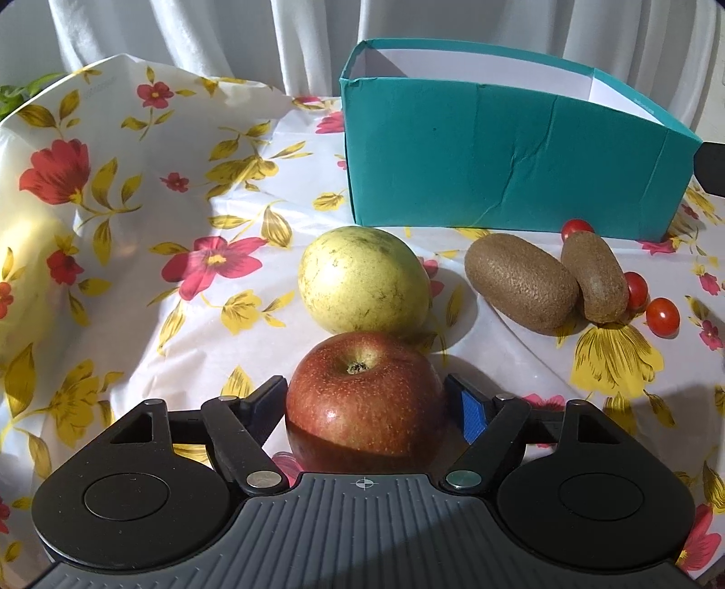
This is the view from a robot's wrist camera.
**Tell me if the pale yellow-green speckled round fruit @ 363,279 is beyond 30 centimetres from the camera. Yes or no?**
no

**Estimate how far the round red apple @ 365,403 lies from the pale yellow-green speckled round fruit @ 363,279 in the physical scene. Report lengths in centimetres.**
5.9 centimetres

**Of the round red apple @ 365,403 and the point at 134,540, which has the smaller depth?**
the point at 134,540

**Please report how much more distance separates the camera from the point at 410,241 than from the point at 456,153. Report lengths in centimetres.**
4.1 centimetres

**depth from camera for the point at 196,215
Report lengths in centimetres.**
26.9 centimetres

**Find the depth of the point at 617,260. Report lengths in centimetres.**
20.9 centimetres

